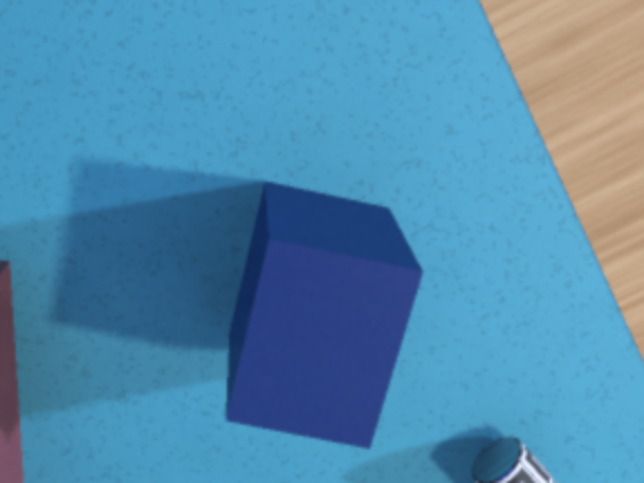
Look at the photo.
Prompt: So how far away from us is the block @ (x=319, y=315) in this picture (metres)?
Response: 0.164 m.

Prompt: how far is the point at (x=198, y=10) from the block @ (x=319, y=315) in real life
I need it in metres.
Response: 0.069 m.

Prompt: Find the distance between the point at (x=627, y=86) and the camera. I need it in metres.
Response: 0.197 m.

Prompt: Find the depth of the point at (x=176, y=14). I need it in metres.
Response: 0.184 m.

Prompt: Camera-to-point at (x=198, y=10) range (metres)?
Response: 0.184 m.

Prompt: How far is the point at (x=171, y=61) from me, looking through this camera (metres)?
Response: 0.187 m.

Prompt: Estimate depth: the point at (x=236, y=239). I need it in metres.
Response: 0.201 m.

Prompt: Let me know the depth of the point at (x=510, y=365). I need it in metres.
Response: 0.216 m.

